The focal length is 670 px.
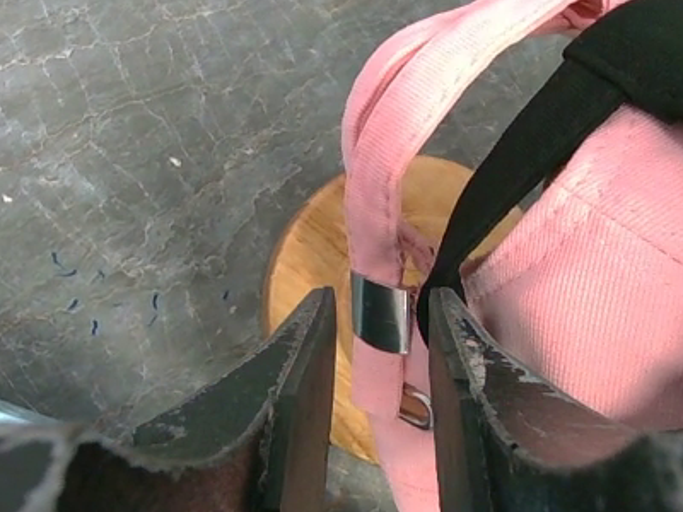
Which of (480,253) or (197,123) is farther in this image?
(197,123)

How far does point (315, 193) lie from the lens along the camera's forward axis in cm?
33.8

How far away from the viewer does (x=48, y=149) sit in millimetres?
303

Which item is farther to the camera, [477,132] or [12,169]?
[477,132]

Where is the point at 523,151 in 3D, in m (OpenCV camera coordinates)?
(0.039, -0.022, 0.138)

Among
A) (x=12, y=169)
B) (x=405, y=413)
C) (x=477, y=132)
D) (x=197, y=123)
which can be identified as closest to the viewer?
(x=405, y=413)

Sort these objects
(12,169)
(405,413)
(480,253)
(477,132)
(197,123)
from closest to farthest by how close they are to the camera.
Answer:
(480,253), (405,413), (12,169), (197,123), (477,132)

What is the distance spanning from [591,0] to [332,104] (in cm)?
20.5

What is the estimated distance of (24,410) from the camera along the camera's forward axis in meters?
0.29

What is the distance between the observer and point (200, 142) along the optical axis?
32.3 cm

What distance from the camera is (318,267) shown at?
1.082 feet

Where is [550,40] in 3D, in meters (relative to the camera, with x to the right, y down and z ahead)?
(0.127, -0.131, 0.390)

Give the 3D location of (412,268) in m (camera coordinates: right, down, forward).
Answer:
(0.017, 0.003, 0.155)

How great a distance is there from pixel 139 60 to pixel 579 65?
0.24 meters

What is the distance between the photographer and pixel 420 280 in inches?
6.07

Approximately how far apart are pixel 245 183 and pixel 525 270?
0.697 ft

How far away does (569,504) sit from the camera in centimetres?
4.4

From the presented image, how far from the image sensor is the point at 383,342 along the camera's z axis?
0.16m

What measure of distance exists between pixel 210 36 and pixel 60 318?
0.15 m

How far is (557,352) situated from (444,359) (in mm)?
45

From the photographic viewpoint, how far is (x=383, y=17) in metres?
0.36

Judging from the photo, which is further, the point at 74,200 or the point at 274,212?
the point at 274,212

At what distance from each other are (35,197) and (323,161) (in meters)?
0.13
